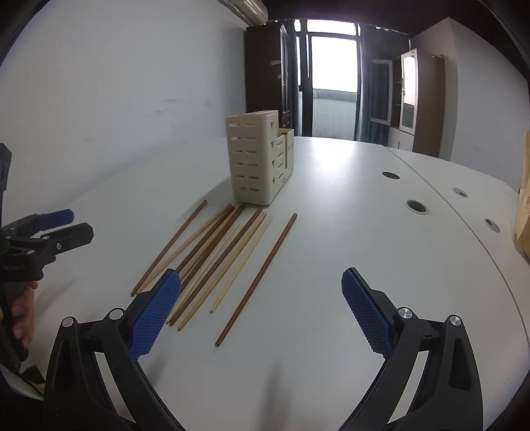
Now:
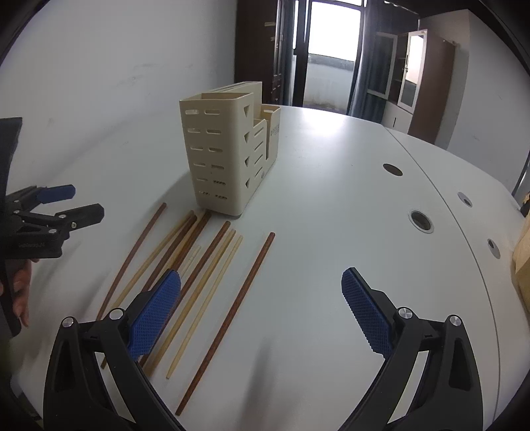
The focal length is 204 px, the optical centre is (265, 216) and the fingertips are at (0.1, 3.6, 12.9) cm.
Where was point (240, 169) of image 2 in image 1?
[269, 167]
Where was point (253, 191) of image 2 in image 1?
[277, 191]
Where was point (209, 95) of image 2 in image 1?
[244, 115]
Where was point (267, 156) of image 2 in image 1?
[286, 166]
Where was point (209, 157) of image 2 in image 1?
[246, 157]
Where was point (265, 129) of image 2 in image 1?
[283, 143]
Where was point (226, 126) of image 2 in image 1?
[259, 134]
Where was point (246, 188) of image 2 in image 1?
[273, 184]
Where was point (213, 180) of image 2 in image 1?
[248, 176]
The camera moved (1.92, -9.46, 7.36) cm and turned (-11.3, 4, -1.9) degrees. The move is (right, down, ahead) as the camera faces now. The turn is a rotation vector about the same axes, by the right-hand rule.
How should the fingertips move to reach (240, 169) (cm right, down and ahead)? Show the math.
In image 1: (269, 167)
Lens distortion: small
Corrected for the turn = (269, 167) rotated by (11.3, -4, 1.9) degrees = (257, 122)
Shift in y = 122 - 169 = -47 px
Pixels from centre = 122 - 216 = -94 px
Depth = (focal length × move down - pixels from centre × move ahead) / shift = (204 × (-9.46) - (-94) × 7.36) / (-47) = (-1929.84 - (-691.84)) / (-47) = -1238 / (-47) = 26.3 cm
Right of the camera = (x - centre x) × depth / focal length = (240 - 265) × 26.3 / 204 = -3.2 cm
Down from the camera = (y - centre y) × depth / focal length = (169 - 216) × 26.3 / 204 = -6.1 cm
Offset = (right, down, depth) - fingertips = (-3.2, -6.1, 26.3) - (0.1, 3.6, 12.9) = (-3.3, -9.7, 13.4) cm
If I closed now, would that point be between the fingertips? no
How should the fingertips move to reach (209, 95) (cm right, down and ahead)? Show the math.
In image 1: (244, 115)
Lens distortion: too large to triangulate
Depth ≈ 23.5 cm
Right of the camera ≈ -7.7 cm
Down from the camera ≈ -16.4 cm
Offset = (right, down, depth) - fingertips = (-7.7, -16.4, 23.5) - (0.1, 3.6, 12.9) = (-7.8, -20.0, 10.6) cm
If I closed now, would that point be between the fingertips? no
